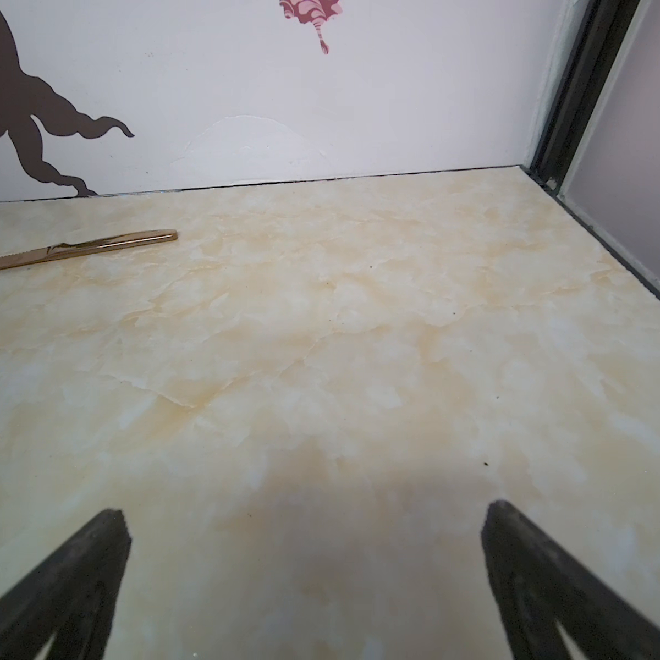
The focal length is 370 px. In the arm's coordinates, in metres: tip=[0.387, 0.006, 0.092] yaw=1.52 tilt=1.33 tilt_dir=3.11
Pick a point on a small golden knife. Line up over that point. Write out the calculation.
Small golden knife: pixel (64, 251)
Spot straight below the gripper: (312, 612)
Offset right in the image ≈ -0.217 m
Offset up in the image ≈ 0.250 m
Image right, in the arm's axes = (cos(yaw), sin(yaw)) = (cos(1.52), sin(1.52)) = (0.051, 0.999)
Image up, in the arm's axes = (-sin(yaw), cos(yaw)) = (-0.999, 0.051)
Move = offset right × image right + offset up × image up = -0.217 × (0.051, 0.999) + 0.250 × (-0.999, 0.051) = (-0.261, -0.204) m
New position = tip + move = (0.387, 0.006) + (-0.261, -0.204) = (0.126, -0.198) m
Distance to move = √((-0.261)² + (-0.204)²) = 0.331 m
Already lined up (within 0.02 m)? 0.331 ≥ 0.02, so no
